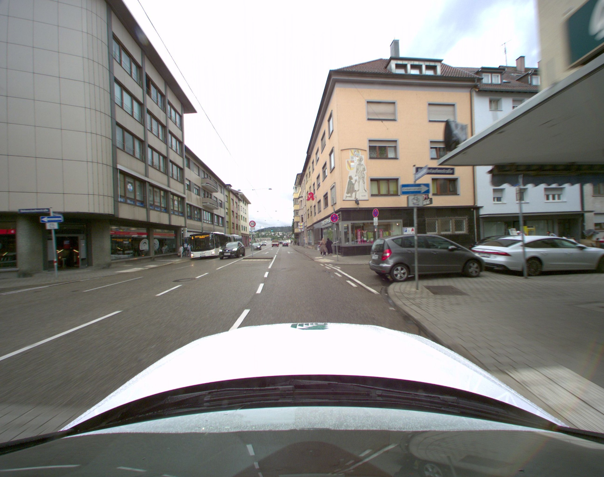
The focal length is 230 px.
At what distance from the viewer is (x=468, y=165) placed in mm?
4838

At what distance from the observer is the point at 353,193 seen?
18194 millimetres

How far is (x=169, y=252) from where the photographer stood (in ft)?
87.7

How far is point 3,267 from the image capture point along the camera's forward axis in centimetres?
1246

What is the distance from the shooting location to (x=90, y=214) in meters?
13.5

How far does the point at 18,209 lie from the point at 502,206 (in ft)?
111

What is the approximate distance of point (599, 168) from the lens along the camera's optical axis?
4.89m

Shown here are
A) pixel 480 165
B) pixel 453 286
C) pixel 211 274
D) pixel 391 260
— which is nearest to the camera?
pixel 480 165

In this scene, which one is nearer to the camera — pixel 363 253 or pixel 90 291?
pixel 90 291

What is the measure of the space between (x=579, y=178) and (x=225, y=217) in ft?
163

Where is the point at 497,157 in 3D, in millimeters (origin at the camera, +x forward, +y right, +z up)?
(4018, 3406, 1402)

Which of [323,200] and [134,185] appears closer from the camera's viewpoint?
[134,185]

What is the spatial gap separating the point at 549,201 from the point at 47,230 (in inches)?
1499

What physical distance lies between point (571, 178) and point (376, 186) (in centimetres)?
1411

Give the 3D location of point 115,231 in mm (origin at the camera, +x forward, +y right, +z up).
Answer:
(16961, -14310, 432)

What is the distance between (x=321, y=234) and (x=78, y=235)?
21341 mm

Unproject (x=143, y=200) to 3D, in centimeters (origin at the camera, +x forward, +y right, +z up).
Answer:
(1847, -1328, 296)

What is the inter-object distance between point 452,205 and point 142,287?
21.6 metres

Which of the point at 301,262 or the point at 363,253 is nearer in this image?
the point at 301,262

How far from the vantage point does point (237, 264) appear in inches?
587

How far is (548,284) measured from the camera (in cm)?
606

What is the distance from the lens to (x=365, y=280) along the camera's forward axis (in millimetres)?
7912

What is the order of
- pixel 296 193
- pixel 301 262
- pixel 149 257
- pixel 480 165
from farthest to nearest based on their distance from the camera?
pixel 296 193 > pixel 149 257 > pixel 301 262 > pixel 480 165
